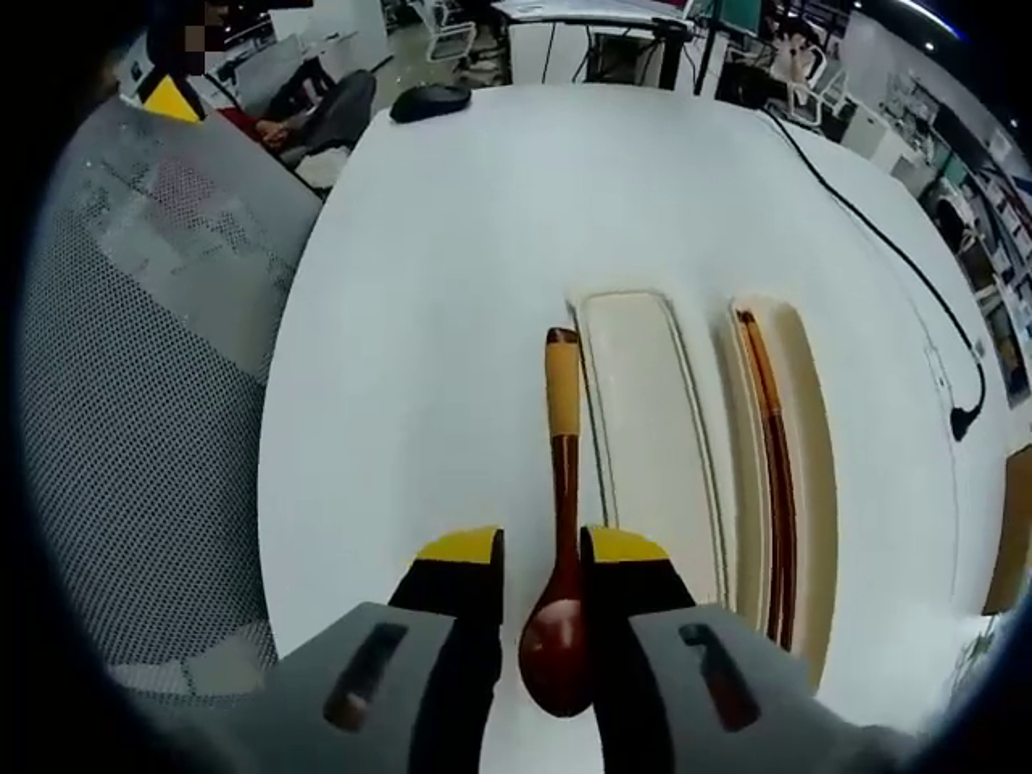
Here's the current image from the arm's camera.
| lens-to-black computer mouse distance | 28.0 centimetres |
